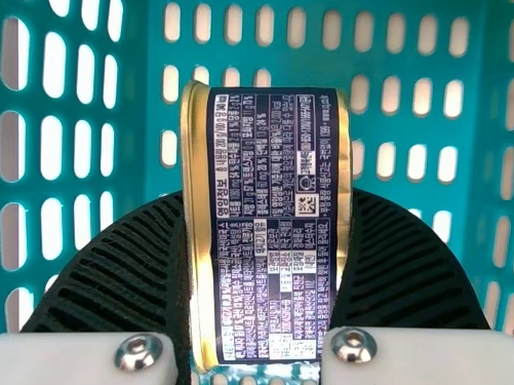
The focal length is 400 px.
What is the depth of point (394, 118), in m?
0.231
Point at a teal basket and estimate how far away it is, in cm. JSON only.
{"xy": [452, 50], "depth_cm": 22.6}
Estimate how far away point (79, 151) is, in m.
0.188
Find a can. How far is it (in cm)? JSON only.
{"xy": [268, 151], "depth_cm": 11.4}
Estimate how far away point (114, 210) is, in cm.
21.1
